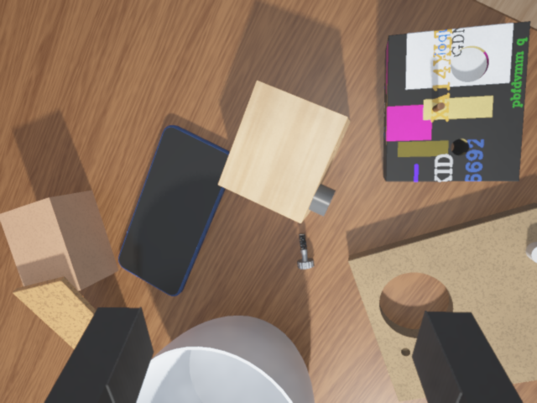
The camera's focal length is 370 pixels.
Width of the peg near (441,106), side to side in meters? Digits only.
0.004
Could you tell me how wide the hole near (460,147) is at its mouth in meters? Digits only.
0.011
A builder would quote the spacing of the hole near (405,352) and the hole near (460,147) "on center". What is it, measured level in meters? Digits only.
0.162
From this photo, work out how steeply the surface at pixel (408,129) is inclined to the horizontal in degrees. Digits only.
0
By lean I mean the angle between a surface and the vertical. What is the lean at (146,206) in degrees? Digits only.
90
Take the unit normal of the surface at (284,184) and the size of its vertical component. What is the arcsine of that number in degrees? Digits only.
90
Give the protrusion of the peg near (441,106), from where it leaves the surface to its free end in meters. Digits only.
0.018
